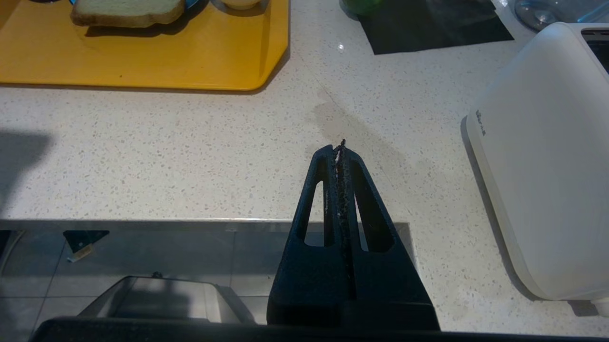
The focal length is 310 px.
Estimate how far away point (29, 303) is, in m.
1.025
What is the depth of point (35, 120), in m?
0.362
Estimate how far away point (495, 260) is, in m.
0.331
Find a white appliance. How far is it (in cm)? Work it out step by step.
Location: (538, 119)
Endpoints: (537, 34), (537, 295)
Apparent size = 295 − 34 = 261 px
Real size ≈ 24.4 cm
Depth = focal length × real size / apparent size = 310 × 24.4 / 261 = 29.0 cm
